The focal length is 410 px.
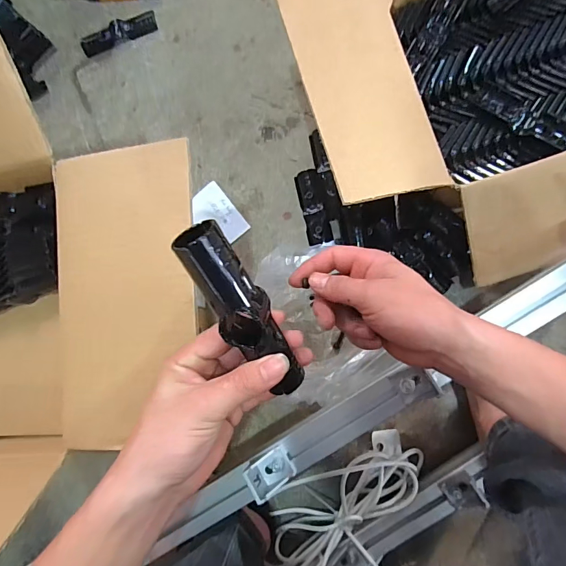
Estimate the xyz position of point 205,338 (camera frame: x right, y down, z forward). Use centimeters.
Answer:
(-5.5, 4.0, 29.6)

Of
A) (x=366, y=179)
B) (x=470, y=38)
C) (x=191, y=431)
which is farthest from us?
(x=470, y=38)

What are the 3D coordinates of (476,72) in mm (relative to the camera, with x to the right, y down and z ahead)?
(242, -262, 511)

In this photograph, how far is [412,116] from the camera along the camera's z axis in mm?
448

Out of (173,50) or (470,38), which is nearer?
(470,38)

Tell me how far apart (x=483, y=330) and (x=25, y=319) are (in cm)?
46.7

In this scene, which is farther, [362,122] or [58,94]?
[58,94]

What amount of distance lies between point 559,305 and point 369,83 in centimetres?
30.9

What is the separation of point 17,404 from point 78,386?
0.581 ft

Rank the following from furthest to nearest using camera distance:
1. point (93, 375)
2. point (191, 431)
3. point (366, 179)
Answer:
point (366, 179) → point (93, 375) → point (191, 431)

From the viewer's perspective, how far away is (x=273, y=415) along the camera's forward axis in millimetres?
604

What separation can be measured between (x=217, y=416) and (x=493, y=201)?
1.240 ft

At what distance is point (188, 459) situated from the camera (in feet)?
0.83

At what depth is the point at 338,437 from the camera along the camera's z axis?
0.45m

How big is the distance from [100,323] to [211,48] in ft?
1.67

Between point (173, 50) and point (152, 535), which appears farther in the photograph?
point (173, 50)

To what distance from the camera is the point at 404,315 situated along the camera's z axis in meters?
0.29

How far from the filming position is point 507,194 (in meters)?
0.44

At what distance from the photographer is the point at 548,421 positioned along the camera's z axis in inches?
10.67

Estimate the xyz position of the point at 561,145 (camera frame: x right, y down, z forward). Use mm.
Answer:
(327, -160, 475)

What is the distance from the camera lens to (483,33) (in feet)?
1.68

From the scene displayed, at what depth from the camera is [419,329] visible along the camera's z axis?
0.29 metres

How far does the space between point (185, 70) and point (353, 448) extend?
64.2cm
